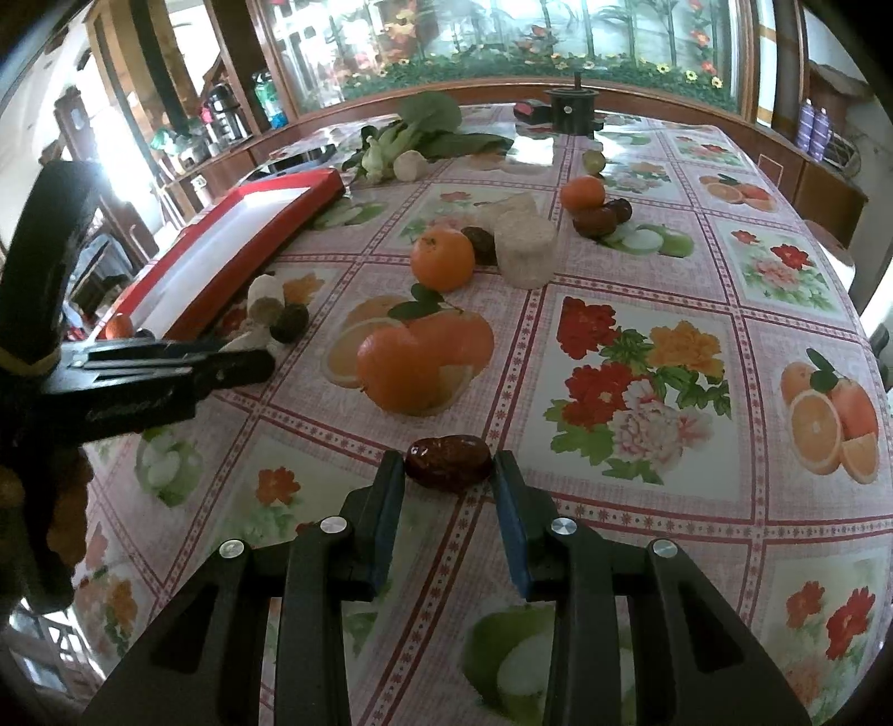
A gripper closing on the orange located at (441, 258) needs an opening of about 3.4 cm.
Between the dark brown fruit located at (457, 462) and the orange located at (441, 258), the nearer to the camera turns out to be the dark brown fruit.
Judging by eye, the dark round fruit located at (293, 321) is 18.9 cm from the camera.
The real-world distance between the dark brown fruit located at (457, 462) and the orange located at (441, 258) is approximately 10.6 cm.
